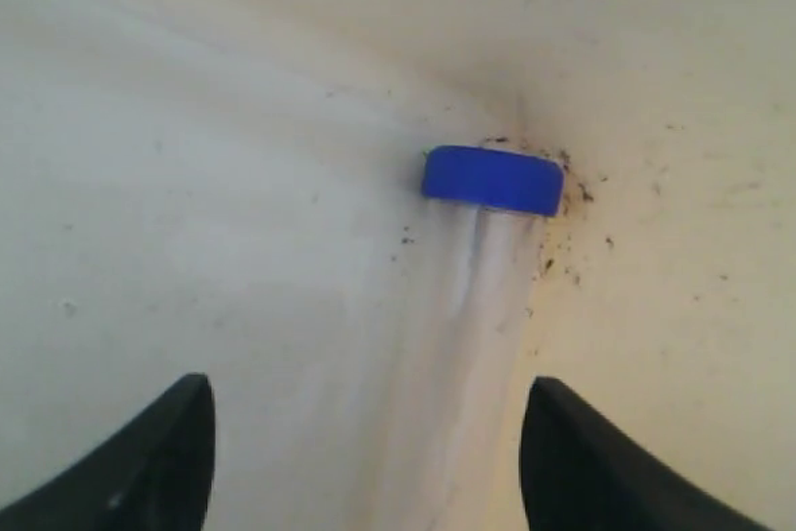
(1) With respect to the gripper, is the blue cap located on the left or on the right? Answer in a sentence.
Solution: The side of the gripper that the blue cap is on is the right.
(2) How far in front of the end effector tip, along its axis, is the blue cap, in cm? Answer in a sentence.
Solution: Depth-wise, along the approach, the blue cap lies in front of the fingers by 4.4 cm.
